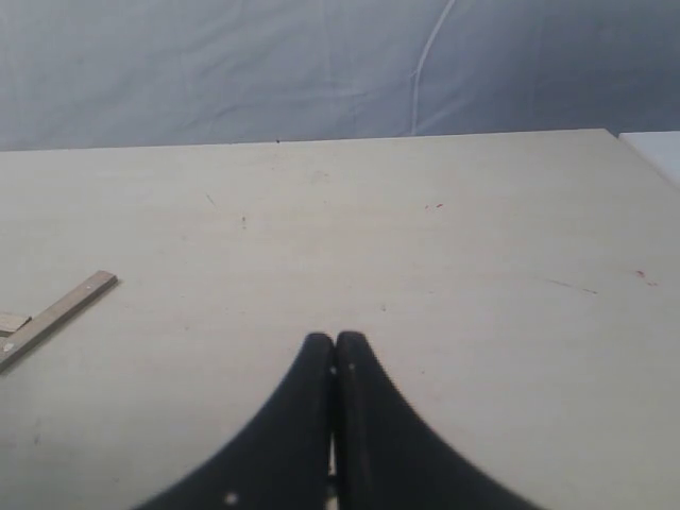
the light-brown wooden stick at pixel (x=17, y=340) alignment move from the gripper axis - 22.2 cm to the left, 12.8 cm down
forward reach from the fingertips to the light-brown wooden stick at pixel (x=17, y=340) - 22.3 cm
